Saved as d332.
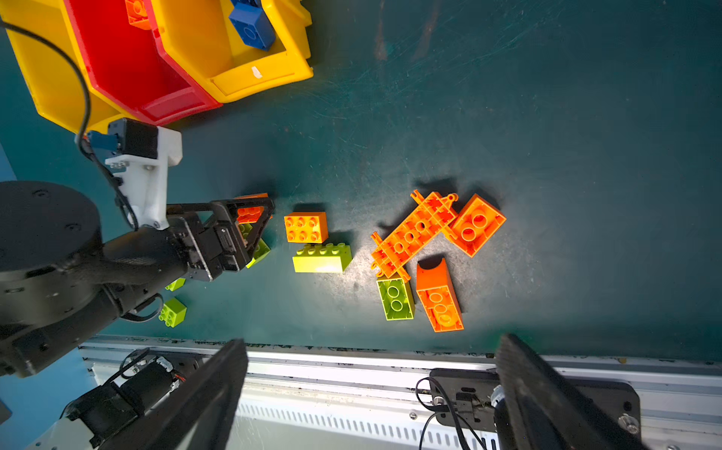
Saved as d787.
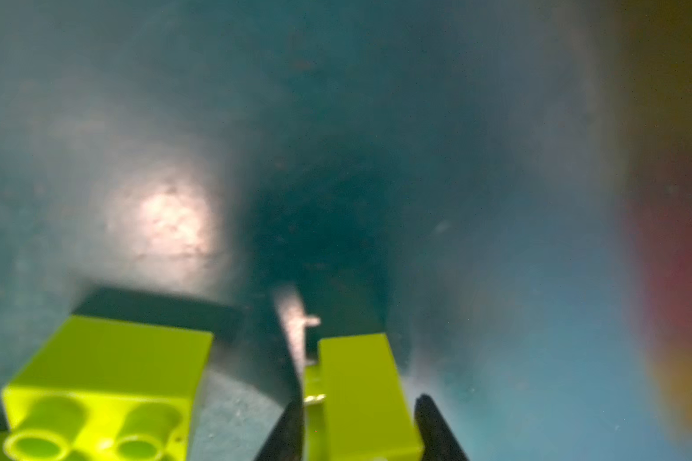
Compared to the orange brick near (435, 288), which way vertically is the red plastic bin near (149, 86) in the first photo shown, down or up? Up.
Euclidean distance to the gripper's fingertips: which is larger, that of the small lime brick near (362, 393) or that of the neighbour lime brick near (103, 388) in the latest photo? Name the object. The neighbour lime brick.
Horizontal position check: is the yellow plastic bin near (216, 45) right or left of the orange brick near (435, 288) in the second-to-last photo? Left.
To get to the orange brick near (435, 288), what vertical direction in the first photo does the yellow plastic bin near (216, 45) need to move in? Down.
